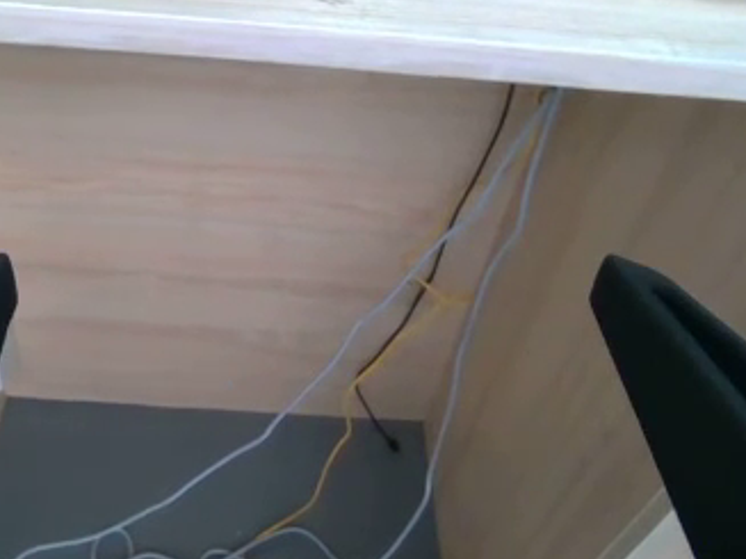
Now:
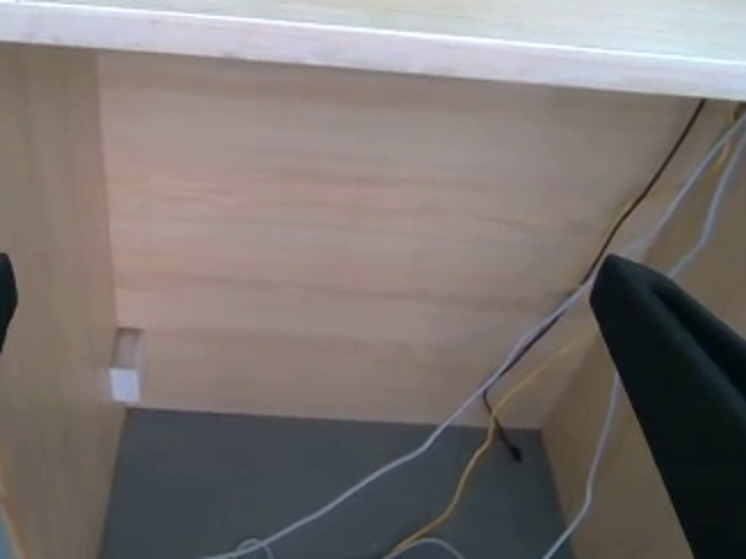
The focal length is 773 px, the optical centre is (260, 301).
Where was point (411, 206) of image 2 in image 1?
[247, 192]
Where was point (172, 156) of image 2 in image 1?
[0, 141]
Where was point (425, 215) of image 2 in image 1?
[262, 202]
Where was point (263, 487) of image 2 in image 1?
[133, 475]
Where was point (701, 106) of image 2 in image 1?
[511, 90]
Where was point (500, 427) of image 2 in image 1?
[374, 418]
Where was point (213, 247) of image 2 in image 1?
[60, 234]
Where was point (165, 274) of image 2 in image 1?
[18, 261]
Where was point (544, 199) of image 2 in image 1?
[377, 186]
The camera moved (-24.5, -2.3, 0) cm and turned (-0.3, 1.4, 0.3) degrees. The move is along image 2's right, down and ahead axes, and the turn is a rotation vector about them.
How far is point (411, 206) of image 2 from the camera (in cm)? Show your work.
Same point in image 1: (247, 192)
Lens distortion: small
Corrected for the turn = (247, 192) rotated by (0.3, -1.4, -0.3) degrees = (227, 188)
Parallax in x = 227 - 411 = -184 px
Pixels from centre = 227 - 260 = -33 px
Depth = (focal length × move right - pixels from centre × move ahead) / parallax = (773 × (-24.5) - (-33) × 0) / (-184) = (-18938.5 - 0) / (-184) = -18938.5 / (-184) = 102.9 cm
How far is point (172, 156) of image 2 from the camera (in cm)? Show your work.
Same point in image 1: (0, 141)
Lens distortion: small
Corrected for the turn = (0, 141) rotated by (0.3, -1.4, -0.3) degrees = (-22, 137)
Parallax in x = -22 - 172 = -194 px
Pixels from centre = -22 - 260 = -282 px
Depth = (focal length × move right - pixels from centre × move ahead) / parallax = (773 × (-24.5) - (-282) × 0) / (-194) = (-18938.5 - 0) / (-194) = -18938.5 / (-194) = 97.6 cm
